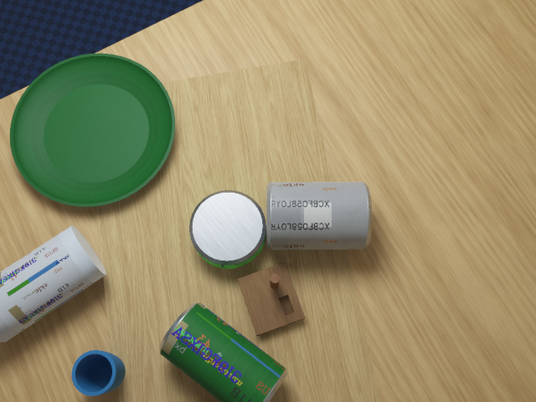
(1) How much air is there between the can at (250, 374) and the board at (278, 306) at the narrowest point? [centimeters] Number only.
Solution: 1.4
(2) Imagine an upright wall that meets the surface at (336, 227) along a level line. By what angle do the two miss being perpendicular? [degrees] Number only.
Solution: 34
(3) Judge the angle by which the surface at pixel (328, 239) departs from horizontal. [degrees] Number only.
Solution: 59
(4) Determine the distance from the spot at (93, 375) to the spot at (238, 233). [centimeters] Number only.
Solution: 21.8
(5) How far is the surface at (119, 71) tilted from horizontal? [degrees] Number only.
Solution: 25
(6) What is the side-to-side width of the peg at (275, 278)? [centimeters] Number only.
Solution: 1.0
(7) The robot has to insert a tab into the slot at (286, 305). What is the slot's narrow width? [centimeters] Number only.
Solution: 1.1
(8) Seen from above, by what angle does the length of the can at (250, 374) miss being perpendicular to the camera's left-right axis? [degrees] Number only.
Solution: 53
